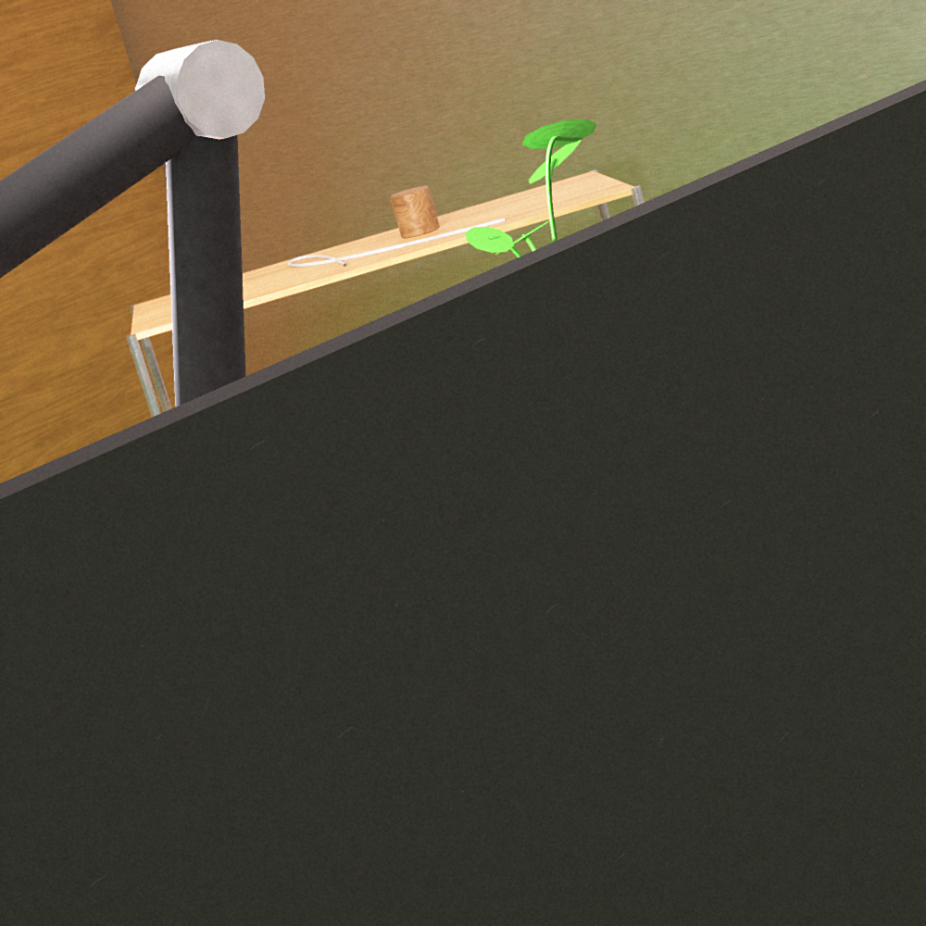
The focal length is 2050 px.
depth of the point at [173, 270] 1.35 m.
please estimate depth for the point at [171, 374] 5.70 m.
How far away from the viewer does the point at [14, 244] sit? 1.24 m.
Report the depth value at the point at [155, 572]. 0.64 m.
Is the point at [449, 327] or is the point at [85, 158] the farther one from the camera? The point at [85, 158].
